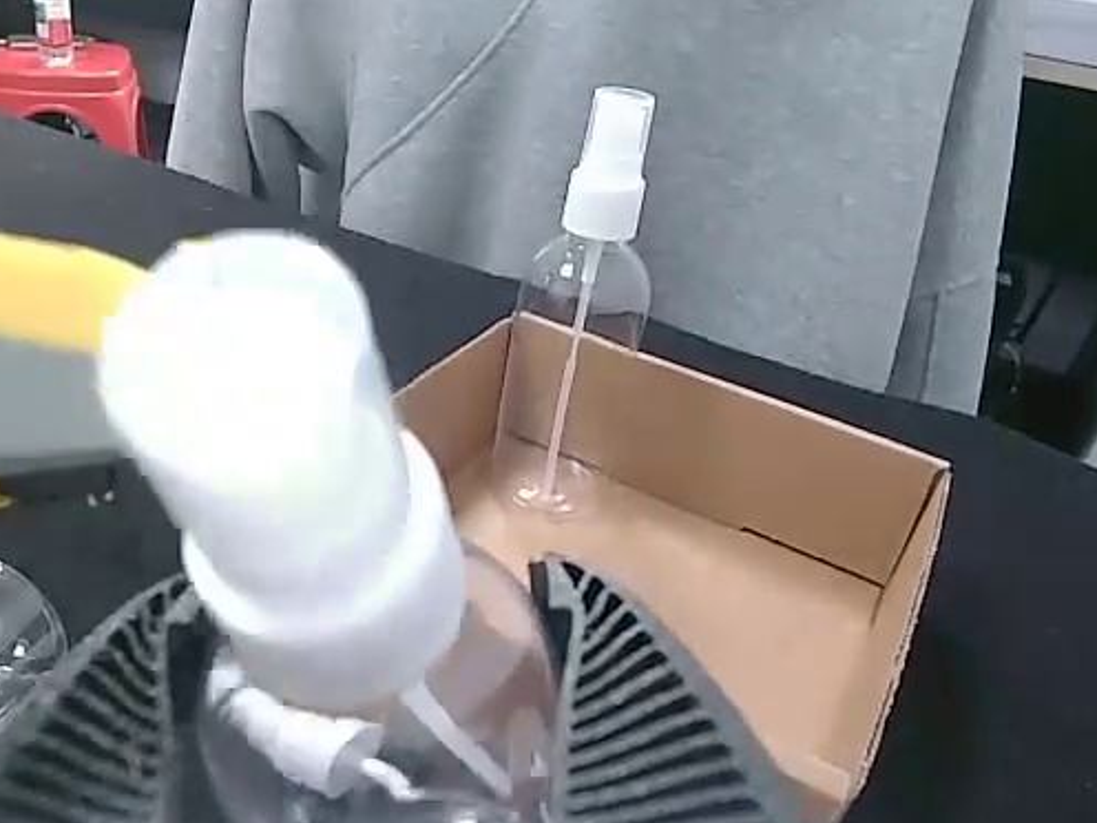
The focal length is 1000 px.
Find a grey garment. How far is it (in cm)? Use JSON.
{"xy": [602, 47], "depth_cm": 56.4}
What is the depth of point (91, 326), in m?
0.086
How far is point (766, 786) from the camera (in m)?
0.091
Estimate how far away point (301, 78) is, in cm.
62.7
